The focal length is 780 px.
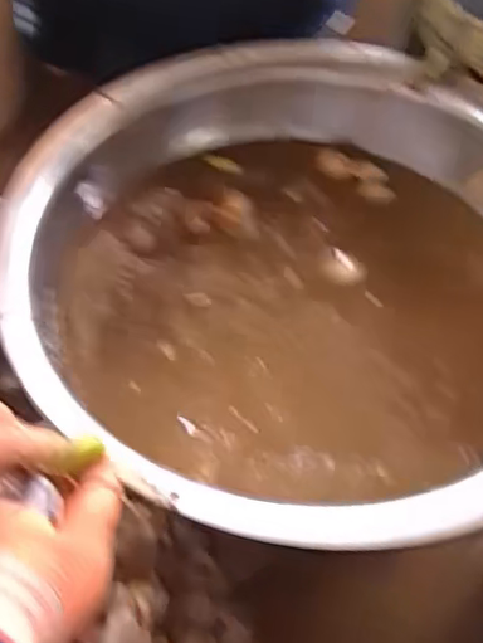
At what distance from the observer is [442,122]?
35.25 inches

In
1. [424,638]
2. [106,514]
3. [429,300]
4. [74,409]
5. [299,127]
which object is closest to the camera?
[106,514]

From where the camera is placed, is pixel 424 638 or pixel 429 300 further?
pixel 429 300

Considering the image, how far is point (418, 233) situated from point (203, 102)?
27.8 centimetres

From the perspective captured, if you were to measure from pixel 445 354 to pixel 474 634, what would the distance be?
0.263 m

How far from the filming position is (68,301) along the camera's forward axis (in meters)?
0.784

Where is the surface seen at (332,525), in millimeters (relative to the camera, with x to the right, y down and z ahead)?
(66, 151, 571)

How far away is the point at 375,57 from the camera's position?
91.0 cm

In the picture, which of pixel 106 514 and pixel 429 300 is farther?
pixel 429 300

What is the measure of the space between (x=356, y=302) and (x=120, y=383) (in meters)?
0.261

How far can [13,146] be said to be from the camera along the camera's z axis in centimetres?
119.2

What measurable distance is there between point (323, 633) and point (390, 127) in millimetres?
557

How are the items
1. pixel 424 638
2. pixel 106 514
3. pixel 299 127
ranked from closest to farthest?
1. pixel 106 514
2. pixel 424 638
3. pixel 299 127

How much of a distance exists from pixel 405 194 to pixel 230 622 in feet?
1.656

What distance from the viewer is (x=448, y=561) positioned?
2.385 feet

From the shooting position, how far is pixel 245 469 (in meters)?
0.699

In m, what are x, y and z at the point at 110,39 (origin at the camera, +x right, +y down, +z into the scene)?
(-0.225, -0.468, 1.328)

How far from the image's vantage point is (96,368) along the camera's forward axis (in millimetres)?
745

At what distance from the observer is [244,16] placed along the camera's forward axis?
4.144 feet

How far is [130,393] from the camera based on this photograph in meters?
0.738

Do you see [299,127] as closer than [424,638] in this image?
No

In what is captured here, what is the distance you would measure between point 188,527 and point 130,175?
1.308 ft

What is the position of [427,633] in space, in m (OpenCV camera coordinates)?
(0.163, 0.279, 0.694)
